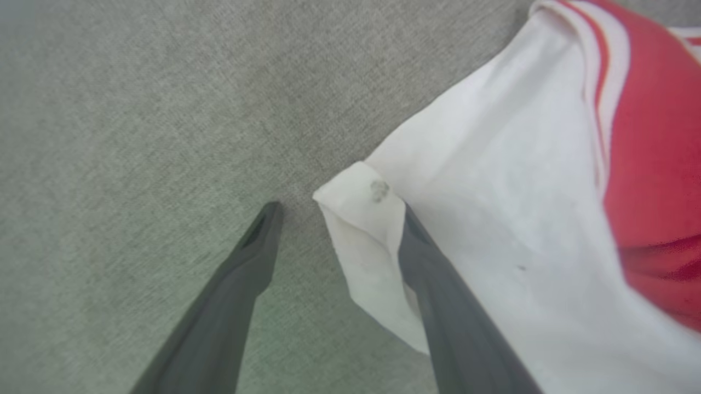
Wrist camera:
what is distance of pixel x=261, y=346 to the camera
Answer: ~10 cm
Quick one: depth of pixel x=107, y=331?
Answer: ~11 cm
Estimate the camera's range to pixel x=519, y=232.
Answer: ~10 cm
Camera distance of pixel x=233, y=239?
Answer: ~10 cm
